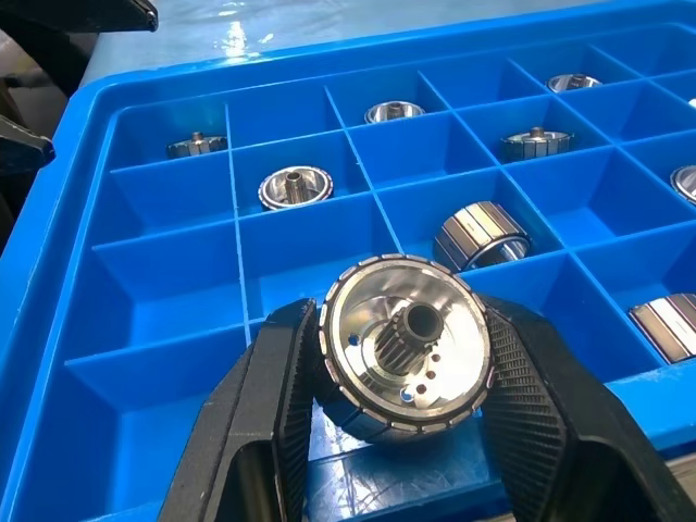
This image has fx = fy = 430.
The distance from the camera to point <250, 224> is 15 cm.
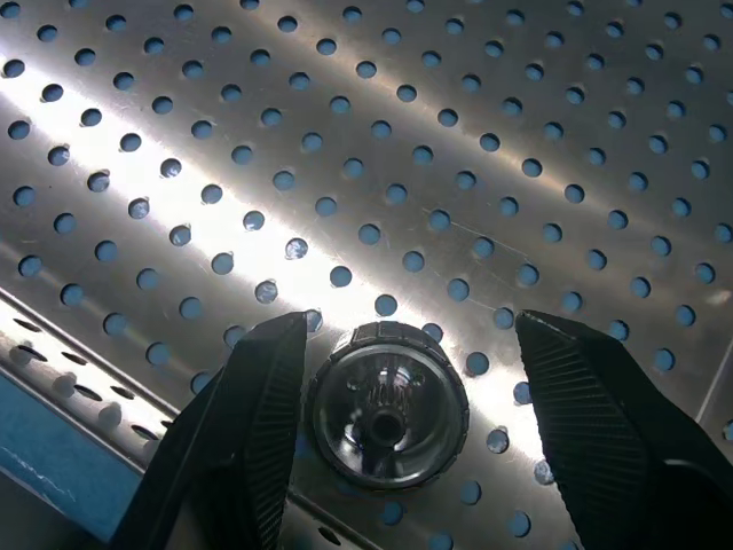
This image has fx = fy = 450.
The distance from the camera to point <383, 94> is 16 cm.
